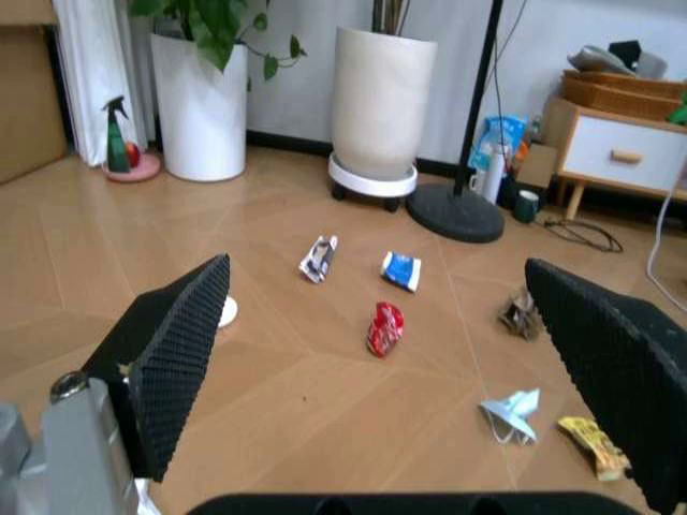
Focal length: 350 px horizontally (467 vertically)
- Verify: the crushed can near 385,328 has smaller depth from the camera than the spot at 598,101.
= yep
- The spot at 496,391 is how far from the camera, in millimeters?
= 800
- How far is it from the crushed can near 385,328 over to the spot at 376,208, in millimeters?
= 696
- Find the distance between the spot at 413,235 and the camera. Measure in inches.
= 52.4
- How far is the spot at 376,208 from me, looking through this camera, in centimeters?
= 146.7
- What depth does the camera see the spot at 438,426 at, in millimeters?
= 709
